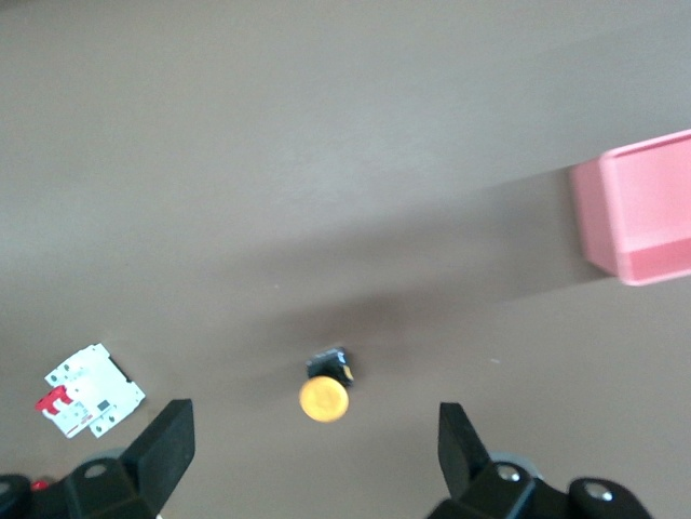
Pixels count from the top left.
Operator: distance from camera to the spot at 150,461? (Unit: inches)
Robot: Maybe 4.6 in.
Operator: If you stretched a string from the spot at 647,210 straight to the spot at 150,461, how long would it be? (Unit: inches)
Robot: They're about 17.5 in apart.
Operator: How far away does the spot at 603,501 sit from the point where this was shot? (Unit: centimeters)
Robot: 9.2 cm, roughly.
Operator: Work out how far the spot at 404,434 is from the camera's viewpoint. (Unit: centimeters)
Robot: Looks like 43.2 cm.
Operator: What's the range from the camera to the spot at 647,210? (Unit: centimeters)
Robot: It's about 38.7 cm away.
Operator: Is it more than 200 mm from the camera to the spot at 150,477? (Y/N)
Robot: N
